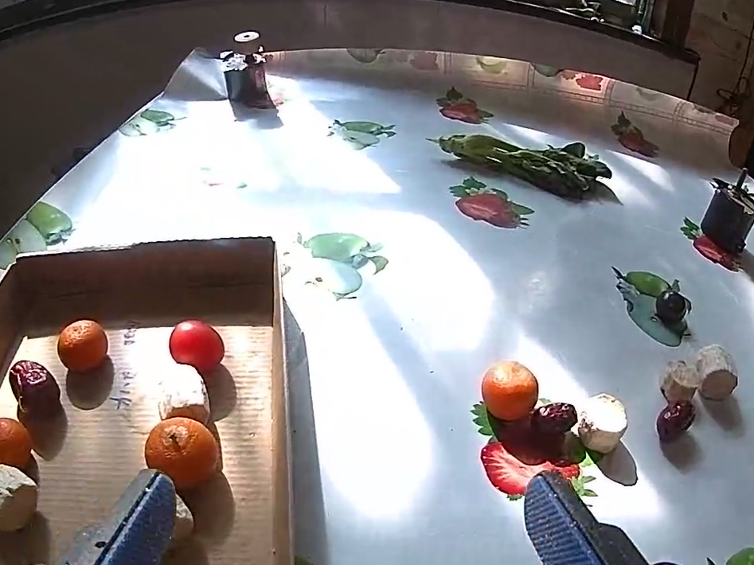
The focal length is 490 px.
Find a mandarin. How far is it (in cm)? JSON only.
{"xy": [183, 450], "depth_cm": 21.0}
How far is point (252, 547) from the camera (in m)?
0.21
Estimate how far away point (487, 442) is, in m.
0.26
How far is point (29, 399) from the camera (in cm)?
23.2
